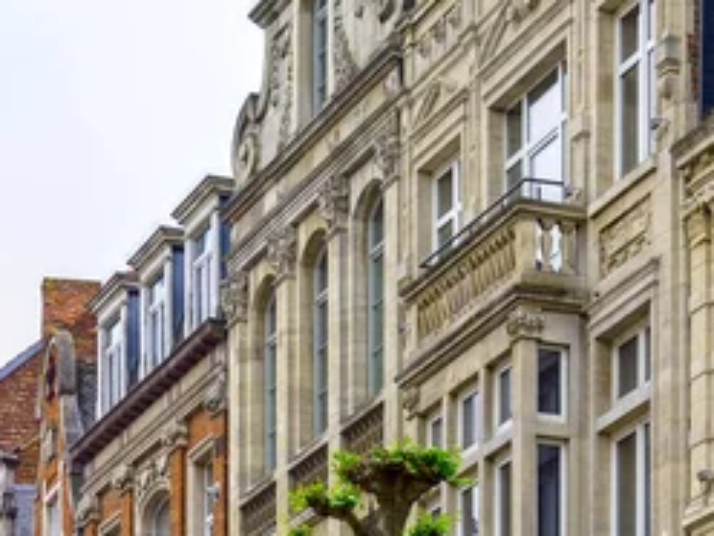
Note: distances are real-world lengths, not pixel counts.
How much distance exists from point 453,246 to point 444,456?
8.30 meters

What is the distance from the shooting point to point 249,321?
50781 millimetres

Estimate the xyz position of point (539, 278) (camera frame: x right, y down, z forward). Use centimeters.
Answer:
(170, 9, 4038)

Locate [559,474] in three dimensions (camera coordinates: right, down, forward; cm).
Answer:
(190, 193, 4062)

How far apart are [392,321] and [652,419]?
689 centimetres

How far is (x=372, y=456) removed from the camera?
34469mm

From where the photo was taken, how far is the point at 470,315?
41674 millimetres

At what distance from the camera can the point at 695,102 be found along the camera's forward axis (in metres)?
38.8

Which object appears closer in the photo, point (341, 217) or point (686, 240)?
point (686, 240)

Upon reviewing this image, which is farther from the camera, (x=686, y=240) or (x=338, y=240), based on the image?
(x=338, y=240)

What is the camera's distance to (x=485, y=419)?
4161 centimetres

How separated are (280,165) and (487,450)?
359 inches

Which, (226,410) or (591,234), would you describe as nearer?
(591,234)

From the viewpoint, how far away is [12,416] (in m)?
74.9

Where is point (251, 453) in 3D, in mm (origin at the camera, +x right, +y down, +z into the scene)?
(-1216, 2150, 50277)

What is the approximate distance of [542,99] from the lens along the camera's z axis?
42.5 m

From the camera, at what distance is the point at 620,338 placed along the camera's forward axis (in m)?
40.3

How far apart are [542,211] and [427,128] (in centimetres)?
460

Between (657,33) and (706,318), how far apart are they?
9.91 ft

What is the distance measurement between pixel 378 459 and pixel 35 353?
137 ft

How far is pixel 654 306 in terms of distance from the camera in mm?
38956
